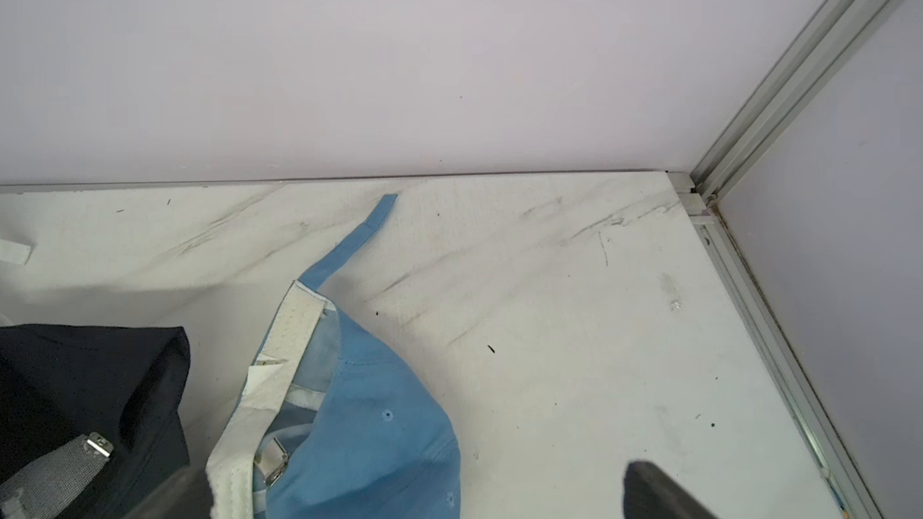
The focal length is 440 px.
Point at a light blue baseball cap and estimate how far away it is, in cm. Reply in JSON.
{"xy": [335, 454], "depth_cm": 26.7}
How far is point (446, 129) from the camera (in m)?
0.435
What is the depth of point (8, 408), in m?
0.279
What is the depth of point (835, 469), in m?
0.345
